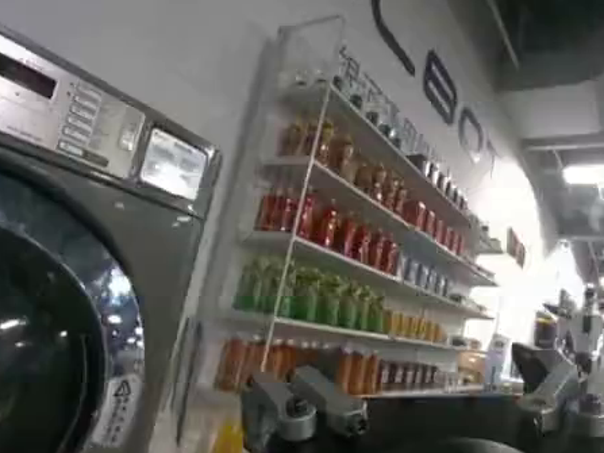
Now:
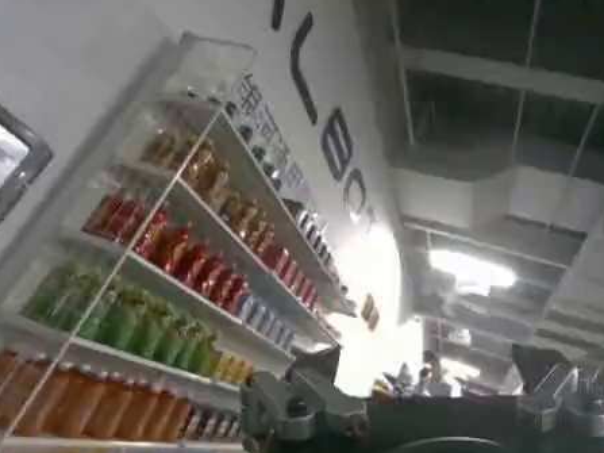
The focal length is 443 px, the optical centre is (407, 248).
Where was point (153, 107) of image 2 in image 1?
[274, 106]
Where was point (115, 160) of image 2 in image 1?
[260, 162]
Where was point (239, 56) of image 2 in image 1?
[330, 30]
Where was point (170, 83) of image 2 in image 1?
[282, 78]
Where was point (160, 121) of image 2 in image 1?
[283, 116]
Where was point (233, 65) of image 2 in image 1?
[327, 41]
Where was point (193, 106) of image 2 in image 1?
[306, 93]
